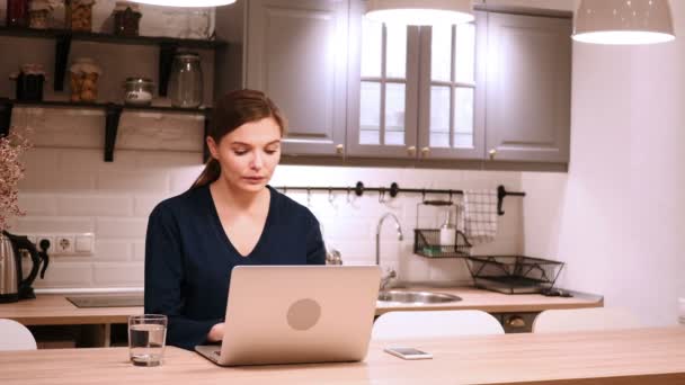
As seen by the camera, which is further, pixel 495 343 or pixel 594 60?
pixel 594 60

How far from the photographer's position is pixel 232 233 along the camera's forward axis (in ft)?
8.06

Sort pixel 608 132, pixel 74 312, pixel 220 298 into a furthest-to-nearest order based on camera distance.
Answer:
pixel 608 132 > pixel 74 312 > pixel 220 298

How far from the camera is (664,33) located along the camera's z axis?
2.60m

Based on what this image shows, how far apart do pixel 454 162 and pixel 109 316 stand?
5.37 ft

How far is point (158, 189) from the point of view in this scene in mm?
3986

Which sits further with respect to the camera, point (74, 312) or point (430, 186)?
point (430, 186)

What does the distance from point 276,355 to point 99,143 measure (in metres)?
2.13

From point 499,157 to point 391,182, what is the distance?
1.74 ft

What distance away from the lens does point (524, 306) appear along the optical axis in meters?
3.89

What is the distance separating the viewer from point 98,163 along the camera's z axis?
12.8ft

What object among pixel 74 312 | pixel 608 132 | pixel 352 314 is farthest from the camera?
pixel 608 132

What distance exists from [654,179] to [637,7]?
1.40 m

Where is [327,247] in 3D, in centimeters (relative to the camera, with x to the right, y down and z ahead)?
(-7, 24, 427)

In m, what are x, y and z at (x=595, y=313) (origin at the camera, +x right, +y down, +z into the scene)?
(0.83, 0.40, 3.14)

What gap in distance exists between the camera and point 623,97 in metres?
4.00

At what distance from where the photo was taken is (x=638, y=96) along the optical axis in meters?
3.92

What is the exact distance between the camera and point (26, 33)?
3.65m

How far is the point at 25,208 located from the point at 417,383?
2.39 m

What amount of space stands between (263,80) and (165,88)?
0.46 m

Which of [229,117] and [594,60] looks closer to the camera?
[229,117]

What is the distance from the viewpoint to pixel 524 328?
4.07m

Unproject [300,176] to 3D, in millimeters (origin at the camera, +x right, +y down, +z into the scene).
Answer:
(-186, -72, 4223)
